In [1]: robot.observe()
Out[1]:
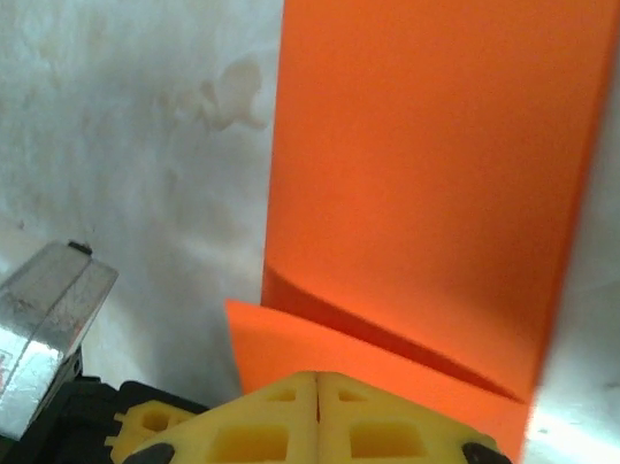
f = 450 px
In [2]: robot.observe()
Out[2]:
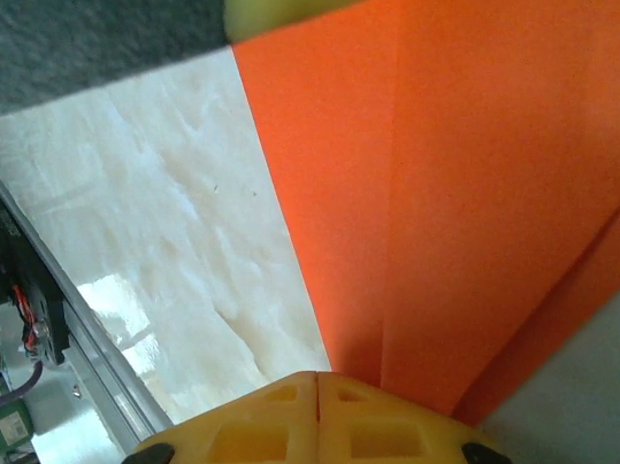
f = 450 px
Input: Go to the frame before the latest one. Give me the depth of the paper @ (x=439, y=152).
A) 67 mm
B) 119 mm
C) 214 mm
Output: B)
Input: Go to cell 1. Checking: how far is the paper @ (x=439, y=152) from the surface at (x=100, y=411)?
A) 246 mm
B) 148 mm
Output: B)
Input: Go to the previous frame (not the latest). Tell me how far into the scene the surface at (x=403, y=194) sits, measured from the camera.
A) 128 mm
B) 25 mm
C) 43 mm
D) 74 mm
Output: A)
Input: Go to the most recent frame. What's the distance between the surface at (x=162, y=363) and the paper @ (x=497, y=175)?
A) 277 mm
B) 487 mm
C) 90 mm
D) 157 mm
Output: D)
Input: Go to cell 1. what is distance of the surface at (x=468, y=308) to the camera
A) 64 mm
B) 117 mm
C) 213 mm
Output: B)
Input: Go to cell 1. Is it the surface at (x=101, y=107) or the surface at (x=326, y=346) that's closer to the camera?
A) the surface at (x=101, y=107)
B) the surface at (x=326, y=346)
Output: B)
